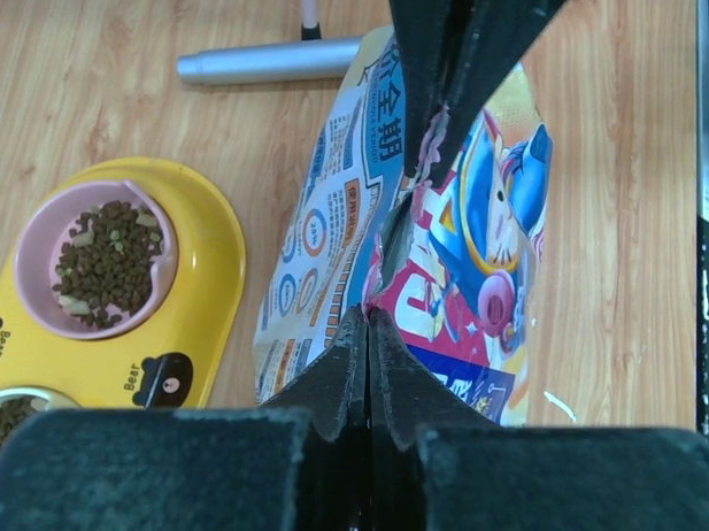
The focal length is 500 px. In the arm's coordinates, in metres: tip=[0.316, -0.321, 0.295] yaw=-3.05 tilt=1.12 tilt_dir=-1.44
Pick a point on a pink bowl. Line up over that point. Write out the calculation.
Pink bowl: at (51, 223)
Going straight down, the gripper lands at: (395, 355)
Offset right in the picture ≈ -0.284 m
Offset up in the picture ≈ 0.102 m
Picture right, in the arm's axes = (cos(yaw), sin(yaw)) = (cos(-3.05), sin(-3.05)) = (-0.996, -0.091)
Picture up, in the arm's axes = (-sin(yaw), cos(yaw)) = (0.091, -0.996)
Move = offset right · picture right + offset up · picture up = -0.284 · (-0.996, -0.091) + 0.102 · (0.091, -0.996) = (0.292, -0.076) m
New position = tip + move = (0.316, -0.321) + (0.292, -0.076) = (0.608, -0.397) m
Distance to move = √(0.292² + (-0.076)²) = 0.302 m
Lined up before the move (within 0.02 m)? 0.302 ≥ 0.02, so no
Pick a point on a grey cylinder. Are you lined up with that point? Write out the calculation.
Grey cylinder: at (301, 60)
Going straight down, the gripper lands at: (395, 355)
Offset right in the picture ≈ -0.083 m
Offset up in the picture ≈ 0.259 m
Picture right, in the arm's axes = (cos(yaw), sin(yaw)) = (cos(-3.05), sin(-3.05)) = (-0.996, -0.091)
Picture up, in the arm's axes = (-sin(yaw), cos(yaw)) = (0.091, -0.996)
Move = offset right · picture right + offset up · picture up = -0.083 · (-0.996, -0.091) + 0.259 · (0.091, -0.996) = (0.106, -0.250) m
New position = tip + move = (0.316, -0.321) + (0.106, -0.250) = (0.422, -0.571) m
Distance to move = √(0.106² + (-0.250)²) = 0.272 m
Lined up (within 0.02 m)? 0.272 ≥ 0.02, so no
